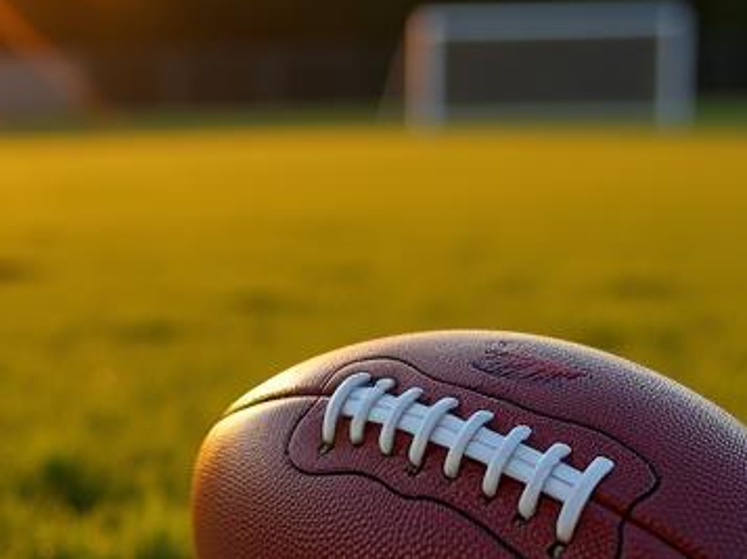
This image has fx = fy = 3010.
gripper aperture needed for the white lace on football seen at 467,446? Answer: About 2.8 cm.
